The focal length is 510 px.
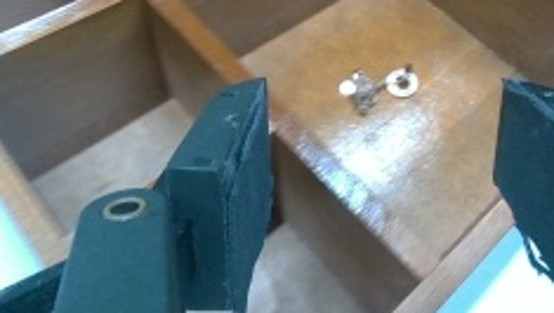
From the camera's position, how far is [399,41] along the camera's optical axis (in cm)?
22.4

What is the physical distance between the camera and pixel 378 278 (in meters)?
0.142

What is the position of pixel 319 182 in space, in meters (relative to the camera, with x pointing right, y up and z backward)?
(0.012, -0.007, -0.136)

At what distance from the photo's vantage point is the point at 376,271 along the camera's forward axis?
0.459ft

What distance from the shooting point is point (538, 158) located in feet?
0.274

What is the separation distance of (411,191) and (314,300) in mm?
54

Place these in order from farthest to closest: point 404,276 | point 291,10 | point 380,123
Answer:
point 291,10
point 380,123
point 404,276

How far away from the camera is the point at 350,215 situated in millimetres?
132

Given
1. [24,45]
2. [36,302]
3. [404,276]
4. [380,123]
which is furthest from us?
[380,123]

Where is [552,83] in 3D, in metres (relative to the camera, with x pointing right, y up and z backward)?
(0.119, 0.031, -0.207)

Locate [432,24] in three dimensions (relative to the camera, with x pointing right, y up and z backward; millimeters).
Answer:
(73, 62, -229)

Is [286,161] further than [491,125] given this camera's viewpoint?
No

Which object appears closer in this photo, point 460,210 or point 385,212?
point 385,212

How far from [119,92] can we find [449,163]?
125 mm

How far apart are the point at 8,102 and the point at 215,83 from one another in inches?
2.40

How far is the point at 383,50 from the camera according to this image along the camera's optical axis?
22.0cm

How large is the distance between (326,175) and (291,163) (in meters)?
0.014

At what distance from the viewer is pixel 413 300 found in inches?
4.72

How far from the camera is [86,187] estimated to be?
18.2 cm

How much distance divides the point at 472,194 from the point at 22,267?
0.506 ft

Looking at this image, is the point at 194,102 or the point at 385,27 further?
the point at 385,27

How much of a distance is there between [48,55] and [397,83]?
130mm

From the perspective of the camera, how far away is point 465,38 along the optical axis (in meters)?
0.226
